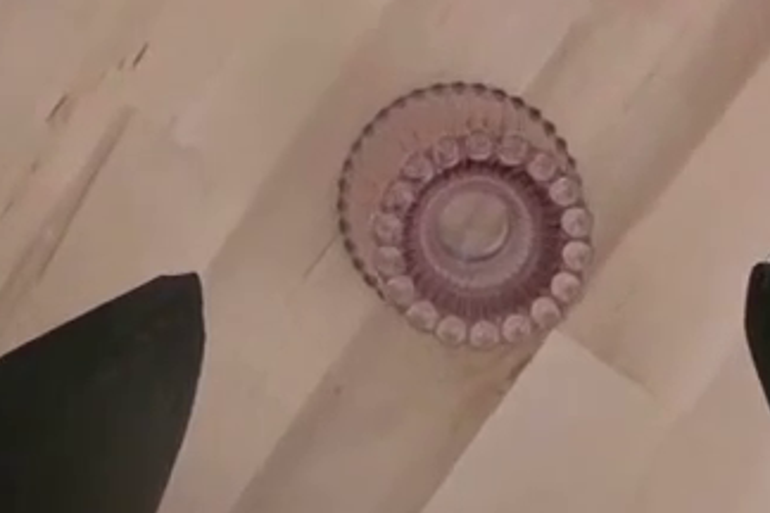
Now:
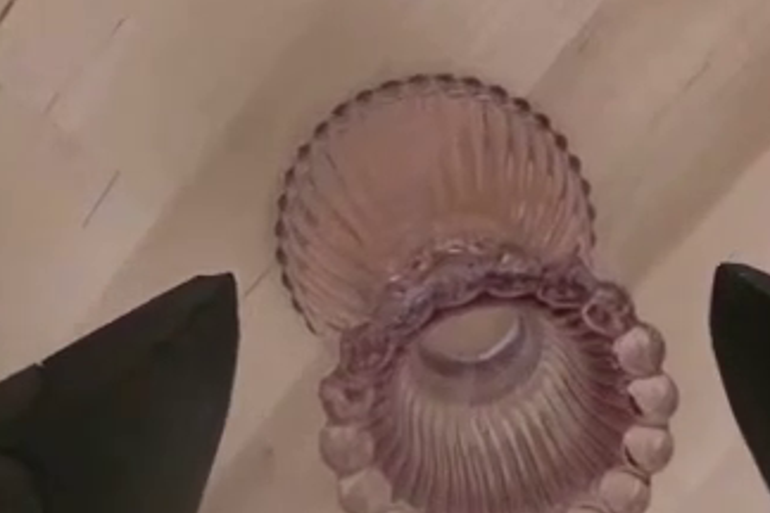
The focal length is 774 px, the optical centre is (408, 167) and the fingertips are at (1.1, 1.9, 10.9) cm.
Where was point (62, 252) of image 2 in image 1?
[180, 232]
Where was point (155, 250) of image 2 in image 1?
[249, 226]
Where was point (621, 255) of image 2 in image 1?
[604, 215]
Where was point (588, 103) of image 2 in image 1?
[569, 98]
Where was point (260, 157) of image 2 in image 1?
[323, 152]
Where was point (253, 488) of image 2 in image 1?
[325, 422]
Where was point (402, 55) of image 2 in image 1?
[426, 70]
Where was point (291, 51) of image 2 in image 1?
[343, 72]
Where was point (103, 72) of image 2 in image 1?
[208, 96]
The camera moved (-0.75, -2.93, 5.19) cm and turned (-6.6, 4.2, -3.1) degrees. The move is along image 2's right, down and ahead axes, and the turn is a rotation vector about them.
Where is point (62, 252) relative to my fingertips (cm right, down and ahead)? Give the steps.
In image 1: (180, 232)
Lens distortion: small
With the camera's turn undone = (180, 232) rotated by (6.6, -4.2, 3.1) degrees = (117, 129)
Shift in y = 129 - 252 = -123 px
Pixels from centre = 129 - 167 = -38 px
Depth = (focal length × move down - pixels from centre × move ahead) / shift = (774 × (-2.93) - (-38) × 5.19) / (-123) = (-2267.82 - (-197.22)) / (-123) = -2070.6 / (-123) = 16.8 cm
Right of the camera = (x - centre x) × depth / focal length = (62 - 408) × 16.8 / 774 = -7.5 cm
Down from the camera = (y - centre y) × depth / focal length = (252 - 167) × 16.8 / 774 = 1.8 cm
Offset = (right, down, depth) - fingertips = (-7.5, 1.8, 16.8) - (1.1, 1.9, 10.9) = (-8.6, -0.1, 5.9) cm
Is that point where the fingertips would close? no
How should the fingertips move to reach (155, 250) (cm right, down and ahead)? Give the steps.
In image 1: (249, 226)
Lens distortion: small
With the camera's turn undone = (249, 226) rotated by (6.6, -4.2, 3.1) degrees = (189, 127)
Shift in y = 127 - 250 = -123 px
Pixels from centre = 127 - 167 = -40 px
Depth = (focal length × move down - pixels from centre × move ahead) / shift = (774 × (-2.93) - (-40) × 5.19) / (-123) = (-2267.82 - (-207.6)) / (-123) = -2060.22 / (-123) = 16.7 cm
Right of the camera = (x - centre x) × depth / focal length = (155 - 408) × 16.7 / 774 = -5.5 cm
Down from the camera = (y - centre y) × depth / focal length = (250 - 167) × 16.7 / 774 = 1.8 cm
Offset = (right, down, depth) - fingertips = (-5.5, 1.8, 16.7) - (1.1, 1.9, 10.9) = (-6.6, -0.1, 5.8) cm
Is that point where the fingertips would close? no
